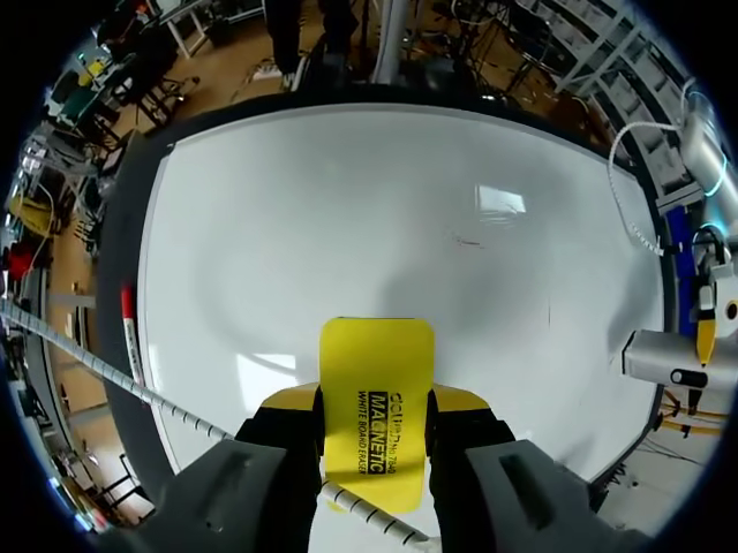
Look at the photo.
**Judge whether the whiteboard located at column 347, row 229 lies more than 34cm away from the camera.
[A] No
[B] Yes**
[A]

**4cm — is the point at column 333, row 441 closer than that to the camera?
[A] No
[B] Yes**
[A]

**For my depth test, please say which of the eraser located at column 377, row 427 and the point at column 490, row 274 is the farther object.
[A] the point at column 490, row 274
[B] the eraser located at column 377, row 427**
[A]

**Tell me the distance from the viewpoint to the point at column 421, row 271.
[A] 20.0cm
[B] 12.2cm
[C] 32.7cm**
[A]

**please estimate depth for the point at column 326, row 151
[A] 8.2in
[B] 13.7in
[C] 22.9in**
[A]

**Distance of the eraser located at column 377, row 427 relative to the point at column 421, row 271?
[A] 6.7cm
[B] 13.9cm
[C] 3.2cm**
[B]

